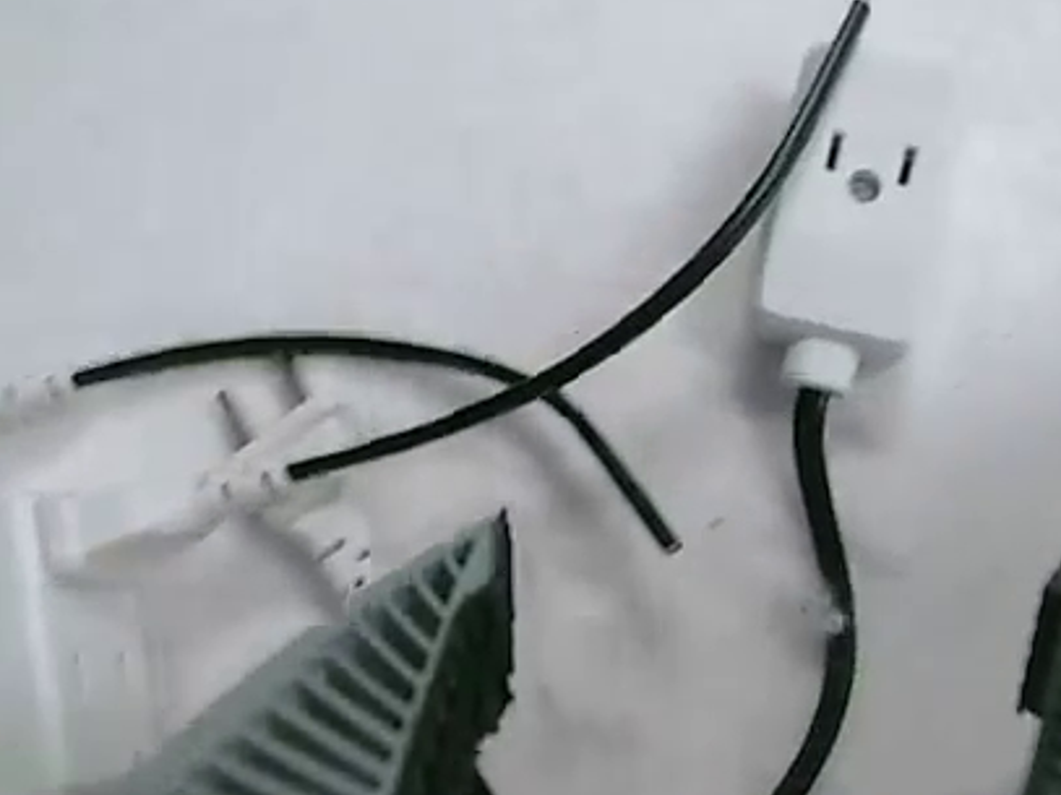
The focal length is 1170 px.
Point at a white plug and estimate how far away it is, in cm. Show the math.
Position in the image: (858, 215)
Opposite edges: (814, 387), (898, 64)
Span in pixels = sqrt((898 - 814)^2 + (387 - 64)^2) = 334 px
Real span ≈ 5.7 cm
Distance = focal length * real span / span in pixels = 1170 * 5.7 / 334 = 20.0 cm
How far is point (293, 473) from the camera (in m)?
0.200
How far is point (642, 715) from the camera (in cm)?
19.4
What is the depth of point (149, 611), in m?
0.210
